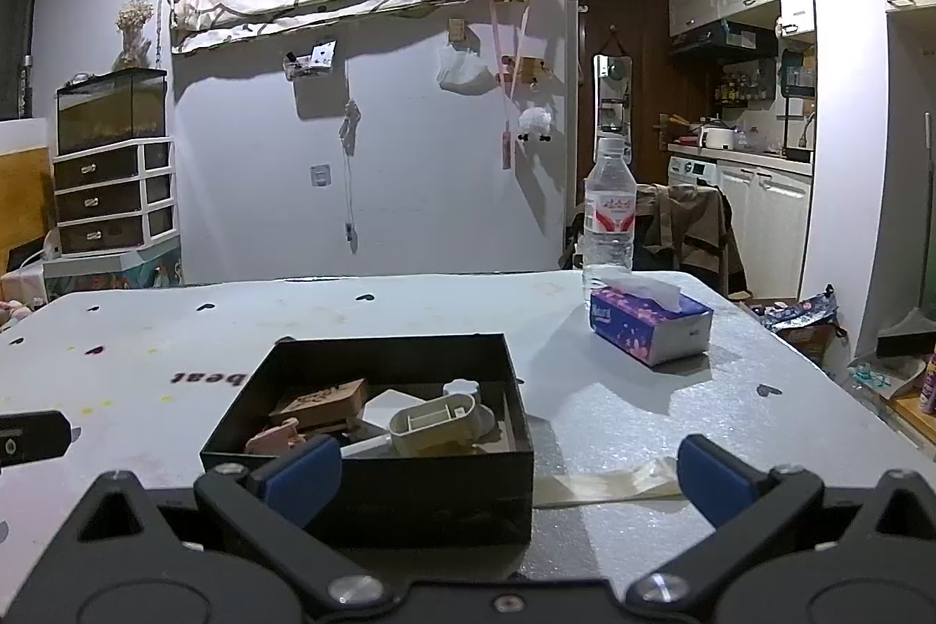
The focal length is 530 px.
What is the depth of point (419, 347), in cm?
43.1
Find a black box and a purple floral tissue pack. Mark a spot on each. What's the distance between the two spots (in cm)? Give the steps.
Black box: pixel (476, 499), depth ≈ 28.0 cm
Purple floral tissue pack: pixel (656, 334), depth ≈ 50.7 cm
Difference in the image plane ≈ 18.2 cm
Depth difference = 50.7 − 28.0 = 22.7 cm
Distance = √(difference in the image plane² + depth difference²) = √(18.2² + 22.7²) = 29.1 cm
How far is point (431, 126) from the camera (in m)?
1.292
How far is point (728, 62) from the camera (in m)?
2.958
